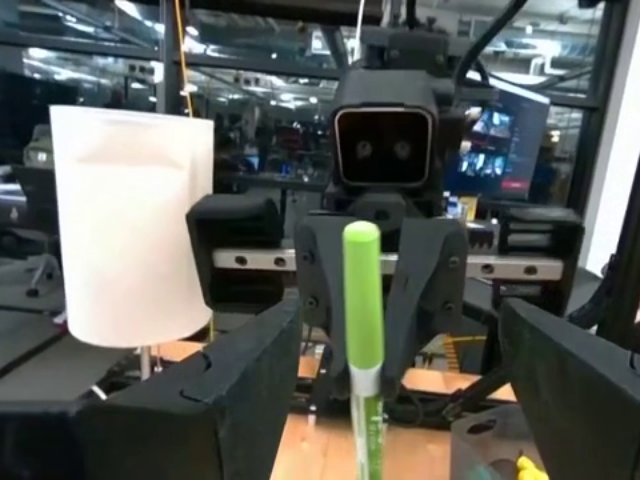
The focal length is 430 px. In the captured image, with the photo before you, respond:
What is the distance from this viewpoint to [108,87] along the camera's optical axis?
348.6 cm

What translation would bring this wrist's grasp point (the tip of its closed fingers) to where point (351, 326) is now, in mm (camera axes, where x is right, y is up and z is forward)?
(-12, -6, 25)

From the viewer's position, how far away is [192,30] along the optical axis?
3.321 metres

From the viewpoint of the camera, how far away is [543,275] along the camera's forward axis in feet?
0.656

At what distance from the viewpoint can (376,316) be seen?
13.1 centimetres

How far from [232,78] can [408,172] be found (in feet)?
11.669

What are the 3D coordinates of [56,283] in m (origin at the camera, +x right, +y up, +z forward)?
(-1.814, -0.302, 3.174)

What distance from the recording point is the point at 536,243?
0.201 meters

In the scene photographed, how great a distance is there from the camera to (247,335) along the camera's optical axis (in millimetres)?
84

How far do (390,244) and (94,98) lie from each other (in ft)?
12.867

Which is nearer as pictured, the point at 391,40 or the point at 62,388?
the point at 391,40

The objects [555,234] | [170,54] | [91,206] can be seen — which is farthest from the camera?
[170,54]

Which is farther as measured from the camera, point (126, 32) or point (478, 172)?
point (126, 32)

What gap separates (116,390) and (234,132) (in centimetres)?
318.0

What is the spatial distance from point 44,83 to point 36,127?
1.716 ft

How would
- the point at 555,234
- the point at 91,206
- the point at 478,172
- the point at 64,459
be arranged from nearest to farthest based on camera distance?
the point at 64,459
the point at 555,234
the point at 91,206
the point at 478,172

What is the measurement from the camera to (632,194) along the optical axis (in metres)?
0.533

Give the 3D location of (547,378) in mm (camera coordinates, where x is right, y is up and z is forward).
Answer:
(44, -27, 79)

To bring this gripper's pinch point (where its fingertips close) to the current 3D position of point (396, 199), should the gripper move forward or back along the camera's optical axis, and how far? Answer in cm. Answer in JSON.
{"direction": "forward", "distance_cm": 10.6}

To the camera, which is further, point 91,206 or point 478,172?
point 478,172

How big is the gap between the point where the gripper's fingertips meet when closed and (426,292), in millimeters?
66

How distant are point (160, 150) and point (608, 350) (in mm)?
436

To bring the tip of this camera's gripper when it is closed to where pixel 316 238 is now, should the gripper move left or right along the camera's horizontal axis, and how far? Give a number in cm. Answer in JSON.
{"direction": "left", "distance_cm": 2.3}

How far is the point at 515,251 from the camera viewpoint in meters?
0.205

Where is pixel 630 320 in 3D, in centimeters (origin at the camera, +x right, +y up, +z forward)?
(43.4, -11.3, 55.7)

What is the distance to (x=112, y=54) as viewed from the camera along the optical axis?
334.7 centimetres

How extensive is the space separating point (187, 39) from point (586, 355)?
375.0 centimetres
